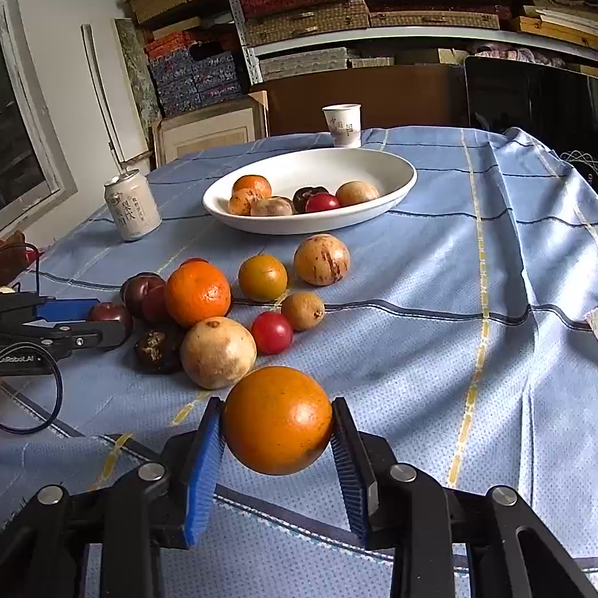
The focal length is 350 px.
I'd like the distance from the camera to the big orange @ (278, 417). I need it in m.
about 0.103 m

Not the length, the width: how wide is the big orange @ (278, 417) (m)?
about 0.035 m

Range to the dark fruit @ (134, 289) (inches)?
about 10.5 in

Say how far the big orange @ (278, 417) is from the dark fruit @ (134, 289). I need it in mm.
about 210 mm

